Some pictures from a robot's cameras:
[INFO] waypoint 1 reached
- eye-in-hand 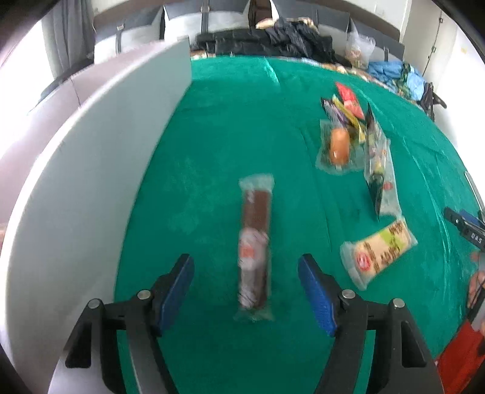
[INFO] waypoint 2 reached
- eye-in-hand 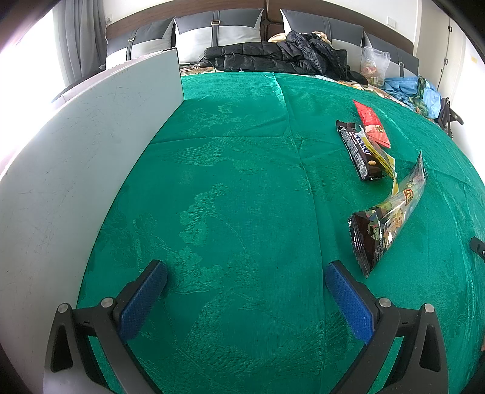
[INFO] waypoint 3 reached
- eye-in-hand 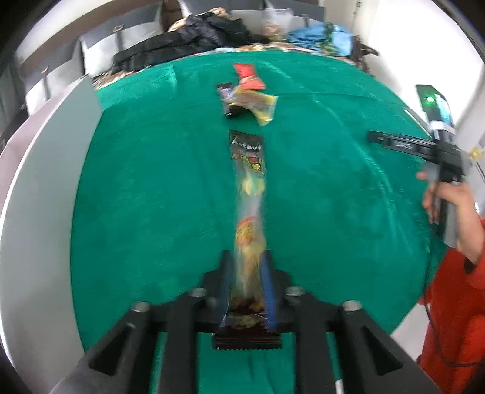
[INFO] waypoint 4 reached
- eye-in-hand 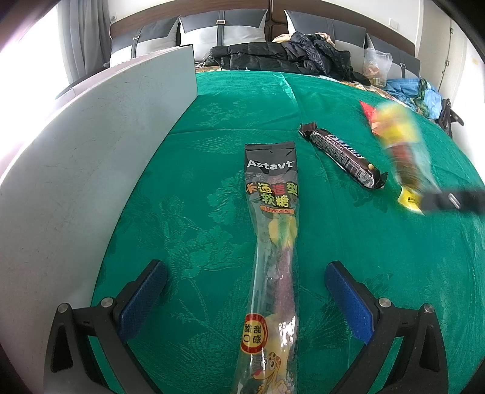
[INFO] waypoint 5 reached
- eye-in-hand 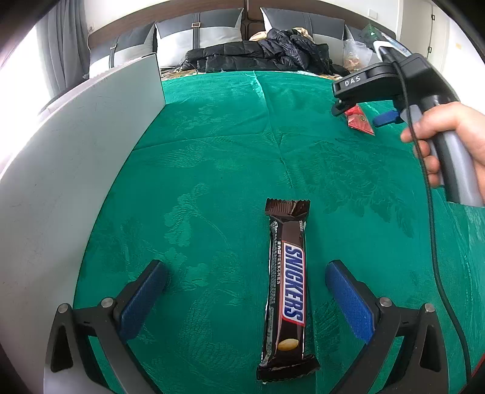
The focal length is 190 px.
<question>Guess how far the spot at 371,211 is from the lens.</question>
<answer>About 0.136m</answer>
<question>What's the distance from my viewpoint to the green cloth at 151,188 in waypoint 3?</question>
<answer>About 0.181m</answer>
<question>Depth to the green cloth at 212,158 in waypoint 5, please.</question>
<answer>About 0.175m</answer>
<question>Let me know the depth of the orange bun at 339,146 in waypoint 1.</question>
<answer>About 0.180m</answer>
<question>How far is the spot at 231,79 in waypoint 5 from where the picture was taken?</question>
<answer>About 0.342m</answer>
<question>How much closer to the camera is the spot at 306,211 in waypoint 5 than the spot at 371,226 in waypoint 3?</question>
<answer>0.047m</answer>
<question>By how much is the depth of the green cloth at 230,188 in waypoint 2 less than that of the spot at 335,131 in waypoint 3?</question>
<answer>0.091m</answer>
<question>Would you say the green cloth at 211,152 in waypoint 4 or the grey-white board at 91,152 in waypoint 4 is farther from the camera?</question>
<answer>The green cloth</answer>
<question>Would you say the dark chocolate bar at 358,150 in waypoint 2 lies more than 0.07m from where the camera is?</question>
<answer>Yes</answer>
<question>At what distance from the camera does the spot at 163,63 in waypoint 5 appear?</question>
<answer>About 0.804m</answer>
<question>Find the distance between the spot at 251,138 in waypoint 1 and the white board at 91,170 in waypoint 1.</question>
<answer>About 0.166m</answer>
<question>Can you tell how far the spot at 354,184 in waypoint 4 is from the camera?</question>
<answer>About 0.156m</answer>
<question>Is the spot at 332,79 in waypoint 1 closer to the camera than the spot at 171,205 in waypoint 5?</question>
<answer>No</answer>
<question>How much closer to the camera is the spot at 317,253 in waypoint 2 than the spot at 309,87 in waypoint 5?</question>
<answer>0.202m</answer>
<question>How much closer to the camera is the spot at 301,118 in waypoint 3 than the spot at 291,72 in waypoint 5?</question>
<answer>0.410m</answer>
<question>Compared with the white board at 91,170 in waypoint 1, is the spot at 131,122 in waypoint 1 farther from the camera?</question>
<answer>Yes</answer>
